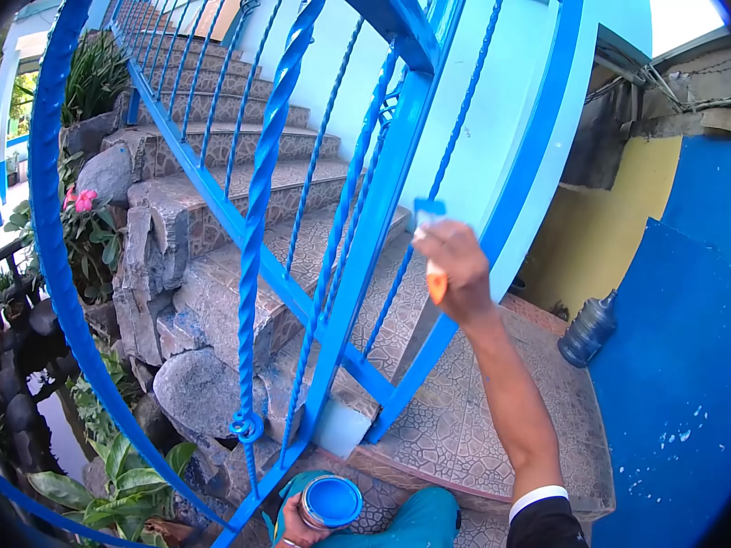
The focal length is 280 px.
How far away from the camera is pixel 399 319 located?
1.010 m

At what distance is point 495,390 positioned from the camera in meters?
0.330

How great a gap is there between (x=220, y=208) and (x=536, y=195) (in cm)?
158.9

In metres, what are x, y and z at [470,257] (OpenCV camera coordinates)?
(0.125, -0.020, 0.319)

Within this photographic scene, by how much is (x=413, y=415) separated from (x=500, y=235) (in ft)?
2.248

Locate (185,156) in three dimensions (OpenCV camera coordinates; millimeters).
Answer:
(-491, -314, 598)

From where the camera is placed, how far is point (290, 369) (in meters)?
0.679

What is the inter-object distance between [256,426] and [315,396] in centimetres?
31.6

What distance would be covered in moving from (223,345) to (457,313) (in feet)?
1.810

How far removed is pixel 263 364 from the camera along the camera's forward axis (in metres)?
0.655

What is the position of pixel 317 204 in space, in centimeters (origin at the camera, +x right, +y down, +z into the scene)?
(-22.0, -31.7, 125.6)

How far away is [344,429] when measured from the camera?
67.9cm

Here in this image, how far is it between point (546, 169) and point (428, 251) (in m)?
1.504

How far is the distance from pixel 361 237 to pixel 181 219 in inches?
19.58

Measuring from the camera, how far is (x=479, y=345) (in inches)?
13.29

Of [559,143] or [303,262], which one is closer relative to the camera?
[303,262]

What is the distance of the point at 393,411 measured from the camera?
0.623 metres

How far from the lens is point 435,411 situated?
0.870 meters

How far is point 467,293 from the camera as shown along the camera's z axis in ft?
1.037
